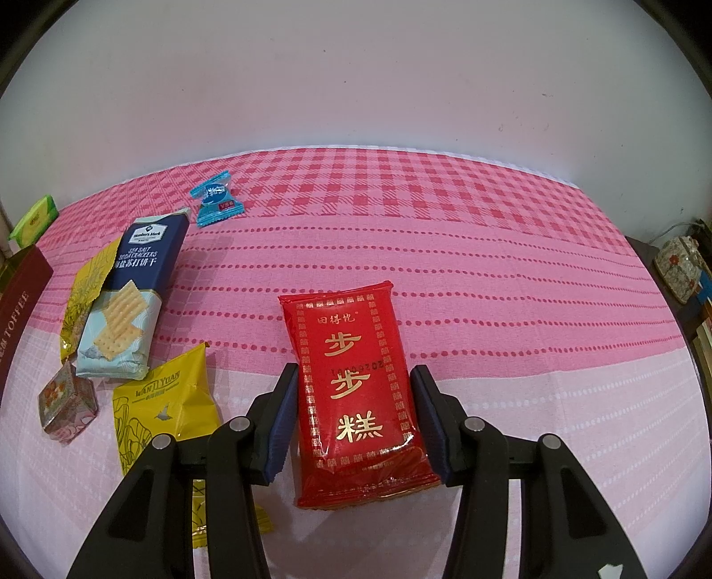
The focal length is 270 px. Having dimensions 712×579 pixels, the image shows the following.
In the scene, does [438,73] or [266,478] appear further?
[438,73]

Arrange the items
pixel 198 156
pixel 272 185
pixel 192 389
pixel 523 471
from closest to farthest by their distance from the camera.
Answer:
1. pixel 523 471
2. pixel 192 389
3. pixel 272 185
4. pixel 198 156

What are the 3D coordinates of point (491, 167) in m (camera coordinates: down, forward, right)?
(-0.177, 0.300, 0.181)

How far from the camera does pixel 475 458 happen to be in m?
0.062

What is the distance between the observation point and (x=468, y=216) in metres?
0.215

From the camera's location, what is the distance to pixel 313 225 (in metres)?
0.201

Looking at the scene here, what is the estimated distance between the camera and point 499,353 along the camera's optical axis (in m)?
0.134

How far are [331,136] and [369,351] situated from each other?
308 millimetres

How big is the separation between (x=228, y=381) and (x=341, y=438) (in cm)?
6.6

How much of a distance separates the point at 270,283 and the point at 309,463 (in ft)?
0.359

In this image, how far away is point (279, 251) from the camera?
18.4 cm

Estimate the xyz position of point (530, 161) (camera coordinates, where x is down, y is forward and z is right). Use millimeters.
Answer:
(-208, 308, 263)

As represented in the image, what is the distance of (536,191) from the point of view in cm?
27.0

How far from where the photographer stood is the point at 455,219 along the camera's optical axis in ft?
0.694

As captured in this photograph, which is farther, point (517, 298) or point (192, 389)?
point (517, 298)

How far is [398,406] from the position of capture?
10.3 cm

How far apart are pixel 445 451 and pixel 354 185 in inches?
9.25
